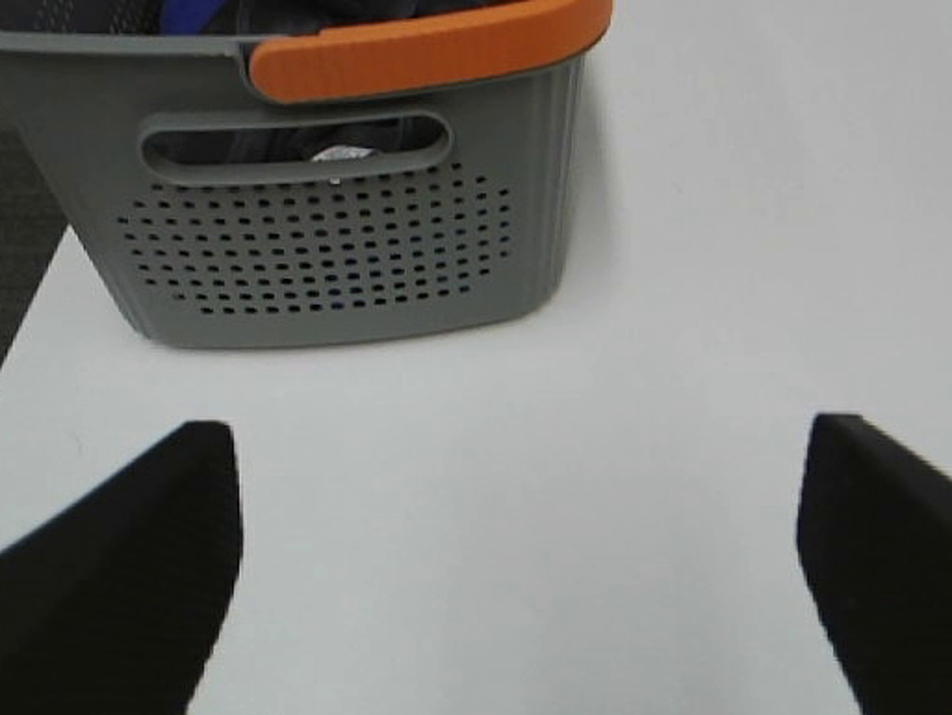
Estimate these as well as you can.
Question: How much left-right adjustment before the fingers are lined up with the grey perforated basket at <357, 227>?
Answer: 0.067 m to the left

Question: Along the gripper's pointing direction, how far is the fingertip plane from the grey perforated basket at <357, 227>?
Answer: 0.279 m

